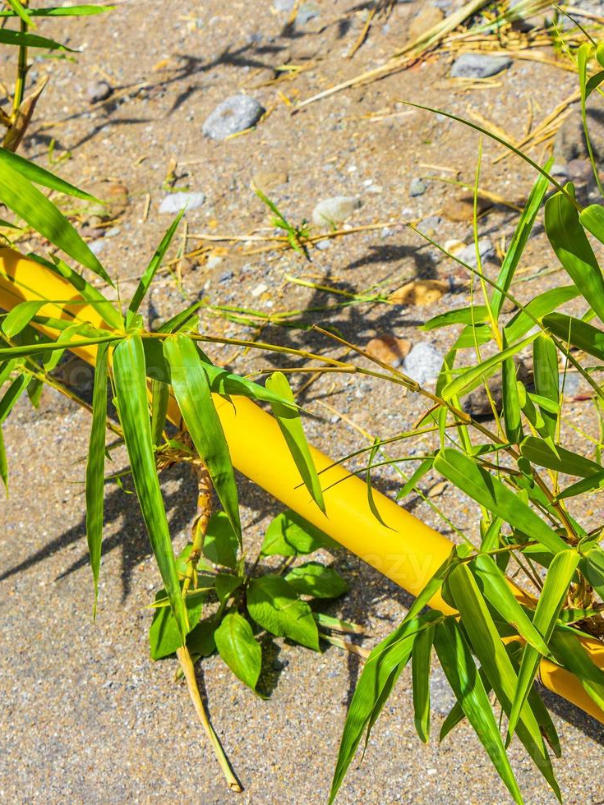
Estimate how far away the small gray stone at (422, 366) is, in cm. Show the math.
Opposite edges: (436, 347), (412, 380)
Physical size: about 6.5 cm
Apparent size = sqrt((436 - 412)^2 + (380 - 347)^2) = 41 px
Focal length: about 1000 px
Depth = focal length * physical size / apparent size = 1000 * 6.5 / 41 = 158.5 cm
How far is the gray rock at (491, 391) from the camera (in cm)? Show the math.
Opposite edges: (462, 410), (531, 360)
Physical size: about 13.1 cm
Apparent size = sqrt((531 - 462)^2 + (410 - 360)^2) = 85 px
Depth = focal length * physical size / apparent size = 1000 * 13.1 / 85 = 154.1 cm
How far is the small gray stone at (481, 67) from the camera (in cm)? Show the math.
Opposite edges: (452, 63), (509, 67)
Physical size: about 11.6 cm
Apparent size = sqrt((509 - 452)^2 + (67 - 63)^2) = 57 px
Depth = focal length * physical size / apparent size = 1000 * 11.6 / 57 = 203.5 cm
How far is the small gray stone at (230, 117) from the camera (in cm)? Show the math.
Opposite edges: (207, 136), (256, 99)
Physical size: about 13.1 cm
Apparent size = sqrt((256 - 207)^2 + (136 - 99)^2) = 61 px
Depth = focal length * physical size / apparent size = 1000 * 13.1 / 61 = 214.8 cm
